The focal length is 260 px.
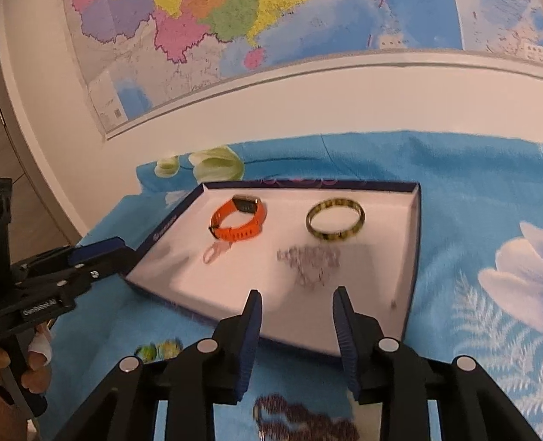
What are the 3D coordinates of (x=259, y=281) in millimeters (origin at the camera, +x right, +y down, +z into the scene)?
(-12, 56, 239)

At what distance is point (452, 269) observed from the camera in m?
0.18

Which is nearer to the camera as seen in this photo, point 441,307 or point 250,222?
point 441,307

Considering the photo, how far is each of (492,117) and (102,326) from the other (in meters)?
0.55

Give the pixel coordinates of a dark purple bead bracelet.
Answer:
[307,427]

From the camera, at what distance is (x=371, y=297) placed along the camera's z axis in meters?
0.19

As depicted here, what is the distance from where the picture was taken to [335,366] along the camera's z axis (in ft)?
0.49

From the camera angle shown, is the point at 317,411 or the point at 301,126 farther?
the point at 301,126

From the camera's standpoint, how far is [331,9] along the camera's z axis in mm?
238

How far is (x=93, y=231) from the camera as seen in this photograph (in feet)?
1.53

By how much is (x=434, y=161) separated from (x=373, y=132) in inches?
3.58

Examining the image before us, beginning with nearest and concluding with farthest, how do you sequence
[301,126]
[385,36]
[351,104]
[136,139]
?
[385,36] → [351,104] → [301,126] → [136,139]

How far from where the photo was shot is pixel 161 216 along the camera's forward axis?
408mm

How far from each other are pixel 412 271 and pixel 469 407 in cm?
14.4

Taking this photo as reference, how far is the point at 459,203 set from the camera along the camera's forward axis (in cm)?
22.5

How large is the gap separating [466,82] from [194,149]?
0.47m

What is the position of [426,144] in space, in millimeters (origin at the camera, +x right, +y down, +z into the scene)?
(194, -100, 282)

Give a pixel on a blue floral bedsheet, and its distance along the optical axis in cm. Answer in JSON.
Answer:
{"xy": [509, 201], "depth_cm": 20.2}

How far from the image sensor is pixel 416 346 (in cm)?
14.4
